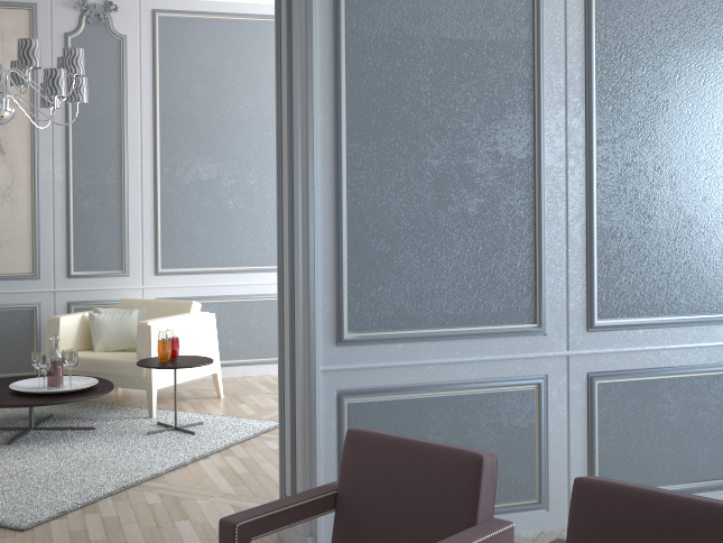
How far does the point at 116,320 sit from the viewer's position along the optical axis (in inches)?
245

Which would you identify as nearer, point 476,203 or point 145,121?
point 476,203

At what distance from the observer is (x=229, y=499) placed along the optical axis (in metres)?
4.21

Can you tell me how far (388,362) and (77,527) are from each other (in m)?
1.39

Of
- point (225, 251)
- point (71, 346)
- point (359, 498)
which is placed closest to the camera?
point (359, 498)

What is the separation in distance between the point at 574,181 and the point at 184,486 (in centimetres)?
214

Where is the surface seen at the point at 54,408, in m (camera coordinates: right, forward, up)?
(-1.85, 5.99, -0.82)

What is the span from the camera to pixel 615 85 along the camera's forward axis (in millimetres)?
3803

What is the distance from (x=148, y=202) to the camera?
6.82 m

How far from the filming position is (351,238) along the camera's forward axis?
3.48m

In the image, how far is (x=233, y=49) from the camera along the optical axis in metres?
6.95

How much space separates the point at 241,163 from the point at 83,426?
91.6 inches

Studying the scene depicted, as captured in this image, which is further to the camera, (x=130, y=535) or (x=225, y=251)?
(x=225, y=251)

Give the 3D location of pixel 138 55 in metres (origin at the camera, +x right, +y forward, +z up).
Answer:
(-1.54, 6.73, 1.49)

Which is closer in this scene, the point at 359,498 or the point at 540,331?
the point at 359,498

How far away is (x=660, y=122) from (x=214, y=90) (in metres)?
3.82

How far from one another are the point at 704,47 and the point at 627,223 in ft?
2.56

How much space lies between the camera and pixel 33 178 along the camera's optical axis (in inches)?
258

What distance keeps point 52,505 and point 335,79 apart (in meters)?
2.12

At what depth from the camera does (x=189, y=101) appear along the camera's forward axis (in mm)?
6869

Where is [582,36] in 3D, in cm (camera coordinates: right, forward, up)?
(84, 374, 89)

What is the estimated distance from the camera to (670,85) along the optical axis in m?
3.88

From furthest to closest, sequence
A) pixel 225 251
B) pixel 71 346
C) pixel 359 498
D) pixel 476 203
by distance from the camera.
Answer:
pixel 225 251, pixel 71 346, pixel 476 203, pixel 359 498
